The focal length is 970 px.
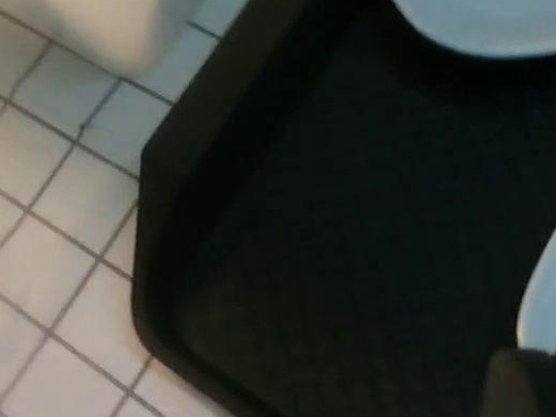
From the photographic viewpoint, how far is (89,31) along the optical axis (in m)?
0.406

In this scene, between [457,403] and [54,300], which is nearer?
[457,403]

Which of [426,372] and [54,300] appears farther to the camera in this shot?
[54,300]

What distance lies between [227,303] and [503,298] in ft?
0.364

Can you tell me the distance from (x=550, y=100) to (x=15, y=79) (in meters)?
0.258

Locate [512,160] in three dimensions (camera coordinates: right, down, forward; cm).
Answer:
(9.5, -2.0, 40.4)

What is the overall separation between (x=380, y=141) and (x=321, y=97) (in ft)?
0.115

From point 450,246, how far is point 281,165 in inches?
3.23

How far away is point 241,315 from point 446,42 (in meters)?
0.143

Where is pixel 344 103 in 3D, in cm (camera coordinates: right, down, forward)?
(2.9, -4.7, 43.2)

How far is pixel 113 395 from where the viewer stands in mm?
411

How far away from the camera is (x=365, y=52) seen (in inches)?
17.27

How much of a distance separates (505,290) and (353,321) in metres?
0.060

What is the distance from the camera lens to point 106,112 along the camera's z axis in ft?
1.520

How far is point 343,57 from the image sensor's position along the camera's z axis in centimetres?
44.1

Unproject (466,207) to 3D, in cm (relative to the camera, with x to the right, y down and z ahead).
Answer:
(7.6, -0.1, 40.1)

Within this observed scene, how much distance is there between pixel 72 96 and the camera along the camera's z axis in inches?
18.57

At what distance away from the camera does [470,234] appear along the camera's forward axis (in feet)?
1.301

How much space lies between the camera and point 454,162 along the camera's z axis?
0.409 m

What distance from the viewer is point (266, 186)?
42.7 centimetres
